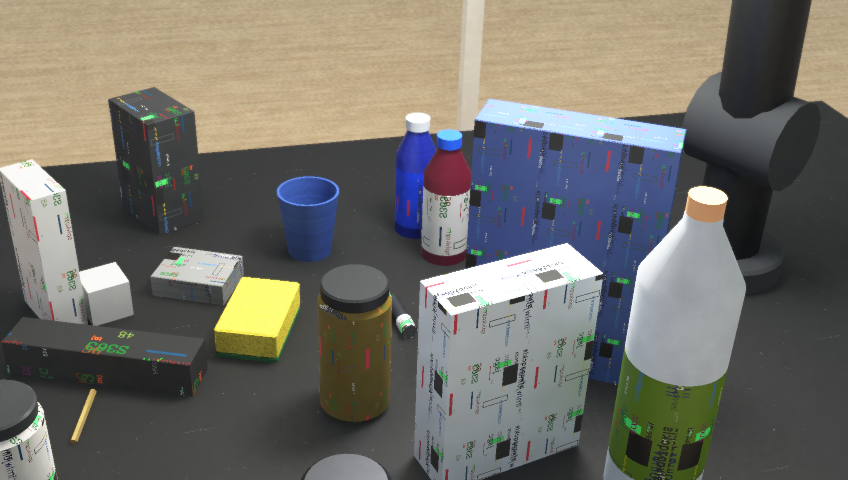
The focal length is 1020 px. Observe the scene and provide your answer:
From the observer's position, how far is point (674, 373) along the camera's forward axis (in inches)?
33.10

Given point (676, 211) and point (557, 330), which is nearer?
point (557, 330)

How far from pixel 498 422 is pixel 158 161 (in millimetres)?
587

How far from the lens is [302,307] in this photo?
119.4cm

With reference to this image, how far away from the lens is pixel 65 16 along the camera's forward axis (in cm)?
399.8

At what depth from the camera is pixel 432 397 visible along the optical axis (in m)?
0.913

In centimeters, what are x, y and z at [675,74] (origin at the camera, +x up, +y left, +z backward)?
(59.7, -90.7, -367.8)

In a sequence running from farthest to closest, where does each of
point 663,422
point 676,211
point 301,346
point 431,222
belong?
point 676,211
point 431,222
point 301,346
point 663,422

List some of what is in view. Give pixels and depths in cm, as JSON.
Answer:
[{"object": "box", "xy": [504, 362], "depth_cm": 89.7}, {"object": "battery", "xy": [402, 318], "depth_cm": 115.1}]

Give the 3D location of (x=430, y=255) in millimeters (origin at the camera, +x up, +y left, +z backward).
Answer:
(-19, -8, -1280)

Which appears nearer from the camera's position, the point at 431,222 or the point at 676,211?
the point at 431,222

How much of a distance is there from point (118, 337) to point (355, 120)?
224.1 centimetres

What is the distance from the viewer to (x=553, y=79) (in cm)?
360.0

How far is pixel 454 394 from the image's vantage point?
2.910ft

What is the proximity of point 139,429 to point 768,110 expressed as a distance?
0.757 metres

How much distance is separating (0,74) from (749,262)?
9.694 feet

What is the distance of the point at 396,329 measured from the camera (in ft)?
3.813

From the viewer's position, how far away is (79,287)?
112.1cm
